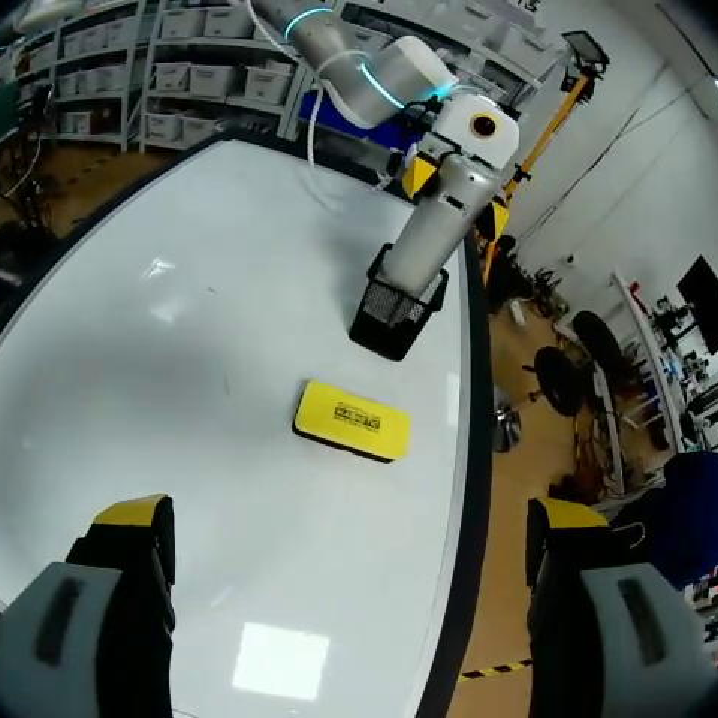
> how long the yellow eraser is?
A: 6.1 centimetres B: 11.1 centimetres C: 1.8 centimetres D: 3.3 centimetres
B
